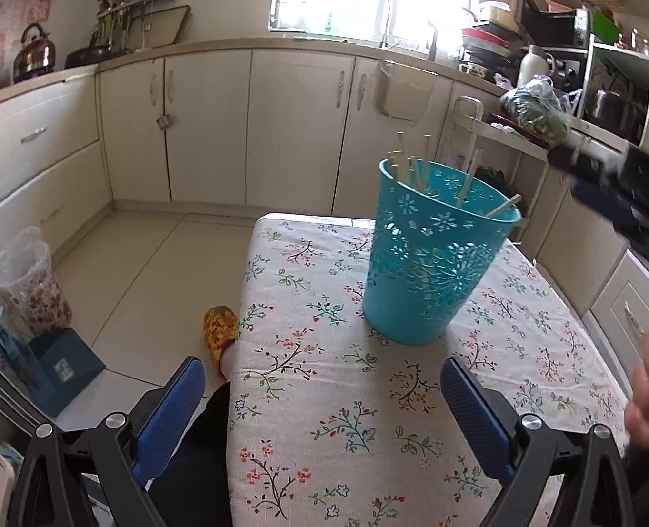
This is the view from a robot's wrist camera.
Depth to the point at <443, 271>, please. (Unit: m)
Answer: Somewhere near 0.224 meters.
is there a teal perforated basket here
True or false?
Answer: True
